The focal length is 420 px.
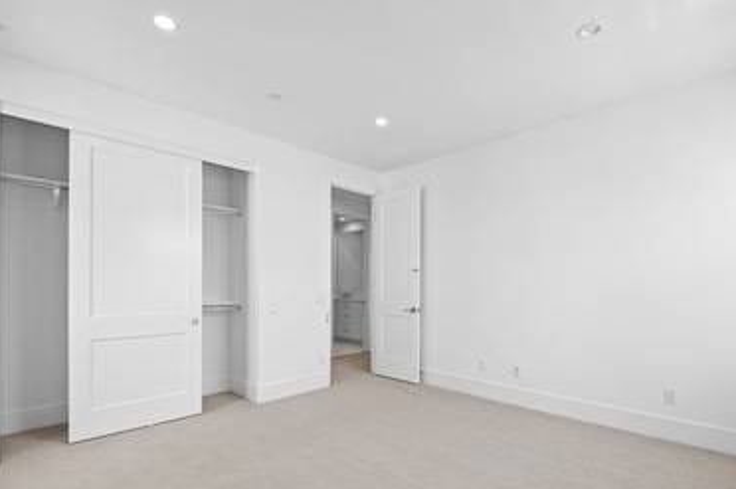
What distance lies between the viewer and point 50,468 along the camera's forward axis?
9.24ft

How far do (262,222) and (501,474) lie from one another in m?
3.23

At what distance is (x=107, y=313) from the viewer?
3564 mm

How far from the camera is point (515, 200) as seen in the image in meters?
4.23

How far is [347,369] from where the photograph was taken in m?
6.00

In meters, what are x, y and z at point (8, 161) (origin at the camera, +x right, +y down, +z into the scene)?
(-2.87, -0.62, 3.86)

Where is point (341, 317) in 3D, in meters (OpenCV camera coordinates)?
(-0.52, 1.71, 9.39)

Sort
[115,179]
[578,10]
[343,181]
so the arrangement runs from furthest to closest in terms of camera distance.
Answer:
[343,181] → [115,179] → [578,10]

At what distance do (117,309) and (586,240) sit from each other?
4.00 meters

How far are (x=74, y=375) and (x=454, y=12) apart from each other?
3.65 m

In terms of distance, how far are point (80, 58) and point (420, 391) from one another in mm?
4098

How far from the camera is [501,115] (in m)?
3.88

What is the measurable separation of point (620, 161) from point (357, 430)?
10.3 feet

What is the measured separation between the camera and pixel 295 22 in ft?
8.89

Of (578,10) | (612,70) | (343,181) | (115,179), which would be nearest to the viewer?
(578,10)

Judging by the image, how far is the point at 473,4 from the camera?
2.46 metres

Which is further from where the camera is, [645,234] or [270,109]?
[270,109]

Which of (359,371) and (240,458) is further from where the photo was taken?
(359,371)

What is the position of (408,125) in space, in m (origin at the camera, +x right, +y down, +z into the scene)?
(0.42, -1.08, 4.16)

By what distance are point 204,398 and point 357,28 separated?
3756 mm

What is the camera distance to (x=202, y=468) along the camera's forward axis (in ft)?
8.93

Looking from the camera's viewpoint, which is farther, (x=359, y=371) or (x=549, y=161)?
(x=359, y=371)

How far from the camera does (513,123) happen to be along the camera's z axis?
4.05 m
